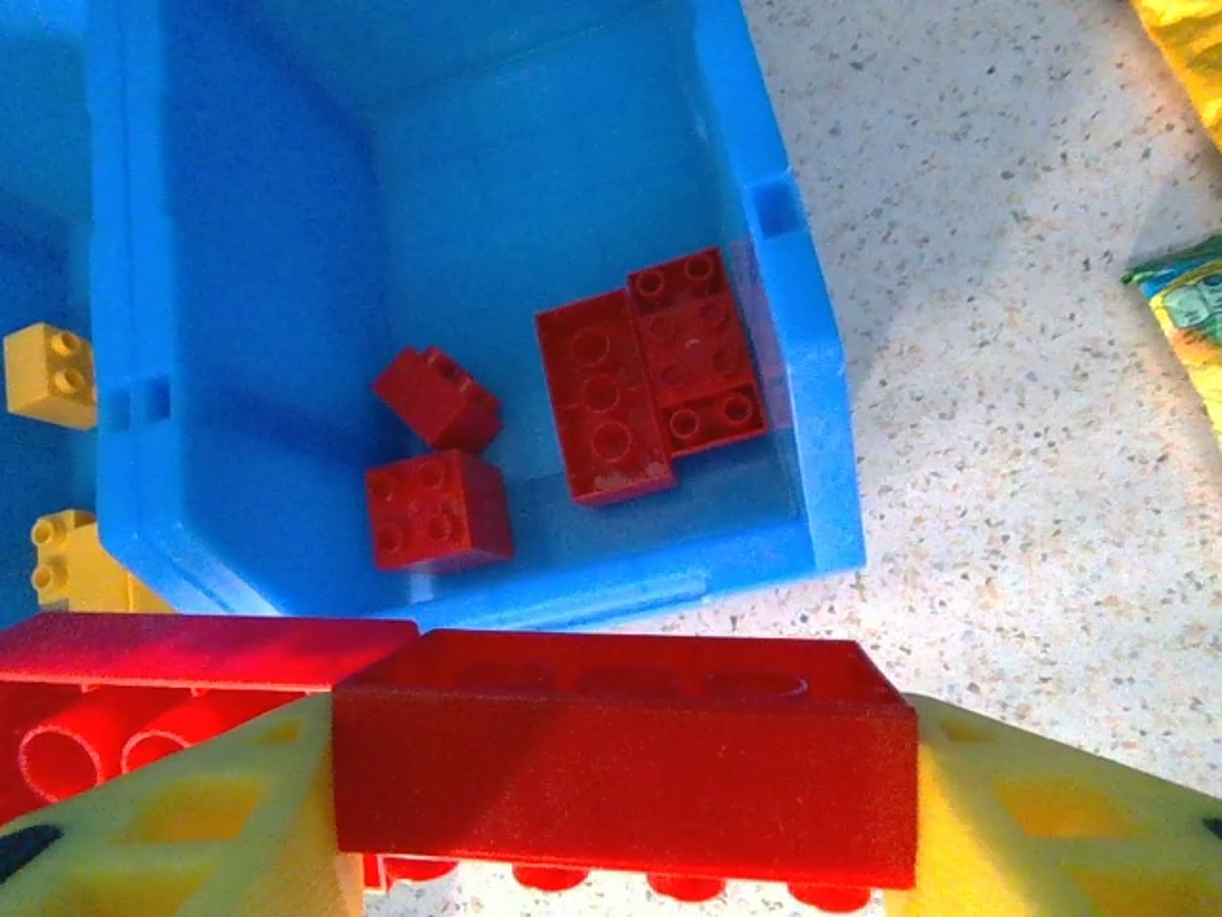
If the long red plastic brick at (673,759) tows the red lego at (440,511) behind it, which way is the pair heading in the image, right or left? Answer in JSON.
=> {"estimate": "right"}
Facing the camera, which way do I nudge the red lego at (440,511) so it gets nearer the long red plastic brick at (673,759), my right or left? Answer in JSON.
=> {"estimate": "left"}
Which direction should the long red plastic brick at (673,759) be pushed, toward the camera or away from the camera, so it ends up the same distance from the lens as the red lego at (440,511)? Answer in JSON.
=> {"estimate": "away from the camera"}
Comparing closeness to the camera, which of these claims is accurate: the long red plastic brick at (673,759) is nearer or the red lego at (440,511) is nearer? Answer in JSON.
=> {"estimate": "the long red plastic brick is nearer"}
